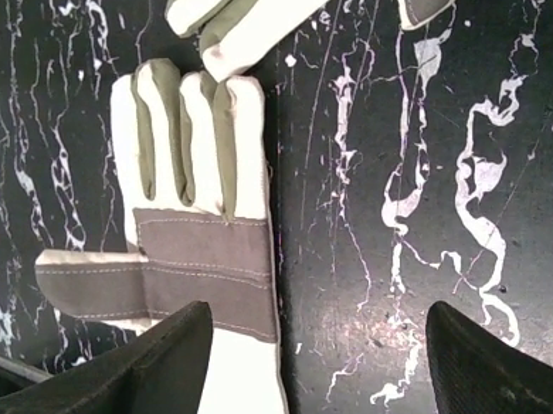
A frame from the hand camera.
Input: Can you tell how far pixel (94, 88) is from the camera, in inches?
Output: 16.4 in
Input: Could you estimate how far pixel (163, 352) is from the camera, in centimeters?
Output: 10.5 cm
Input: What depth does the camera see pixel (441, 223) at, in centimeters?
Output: 26.6 cm
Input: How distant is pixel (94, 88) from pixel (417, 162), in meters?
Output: 0.255 m
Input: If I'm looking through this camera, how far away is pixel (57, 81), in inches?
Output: 17.4 in
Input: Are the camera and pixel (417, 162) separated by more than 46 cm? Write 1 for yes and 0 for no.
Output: 0
